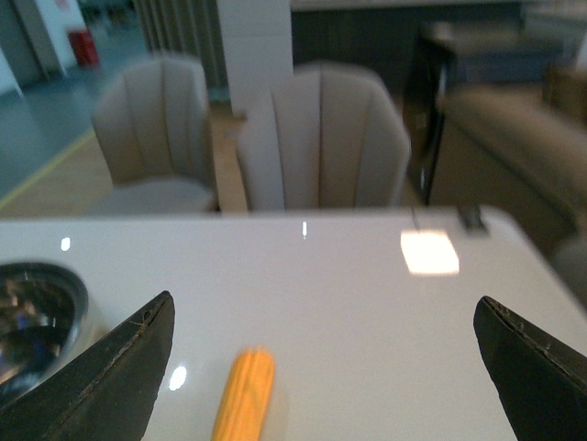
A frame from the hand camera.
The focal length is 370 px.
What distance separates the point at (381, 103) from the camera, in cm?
roughly 95.2 centimetres
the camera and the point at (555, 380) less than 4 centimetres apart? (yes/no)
no
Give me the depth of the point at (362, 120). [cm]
roughly 96.2 centimetres
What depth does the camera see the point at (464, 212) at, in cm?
roughly 70.9 centimetres
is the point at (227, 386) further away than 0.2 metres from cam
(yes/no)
yes
